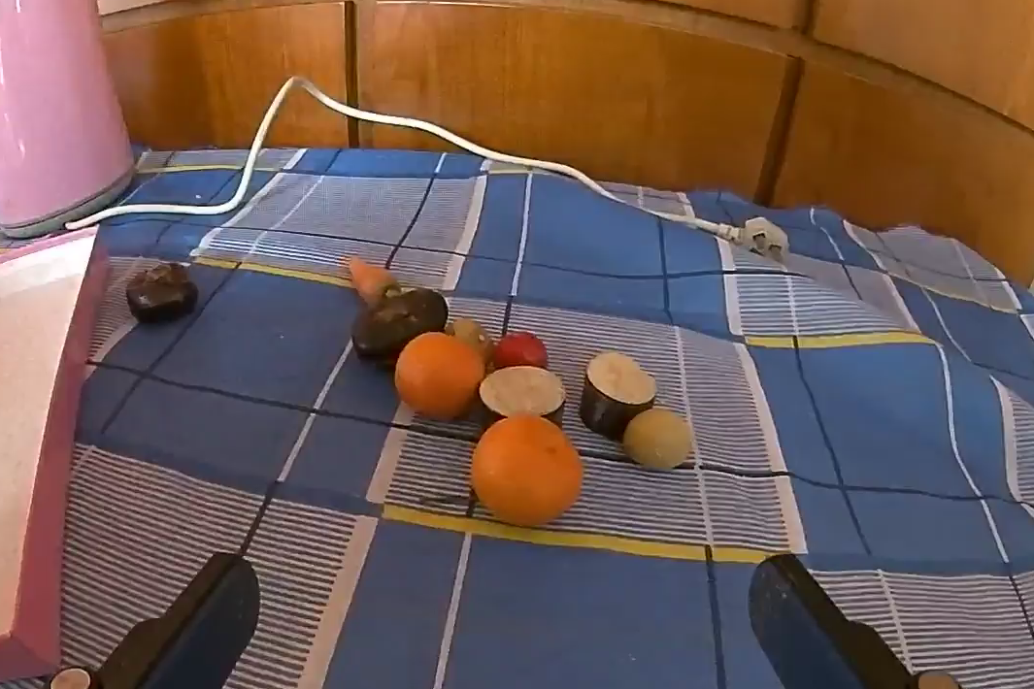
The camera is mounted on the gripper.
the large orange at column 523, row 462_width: 0.04 metres
